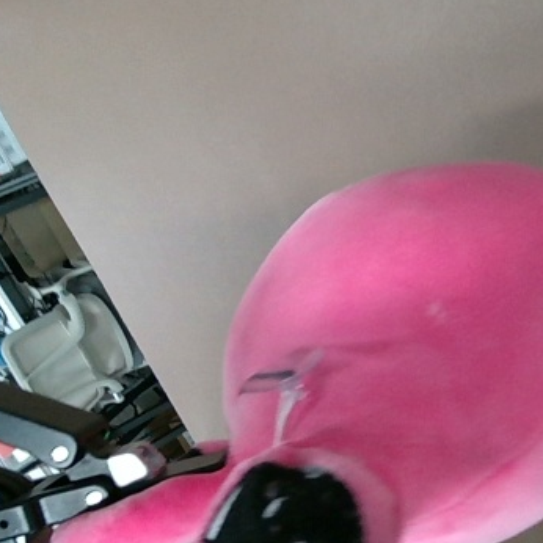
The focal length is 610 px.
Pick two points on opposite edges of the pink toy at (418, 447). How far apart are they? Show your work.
Physical size ≈ 11.5 cm
Edge pixels: (239, 309), (524, 528)
Size in pixels = √((524 - 239)² + (528 - 309)²) = 359 px
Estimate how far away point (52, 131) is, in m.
1.140
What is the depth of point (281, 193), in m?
0.802
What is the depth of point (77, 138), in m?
1.094
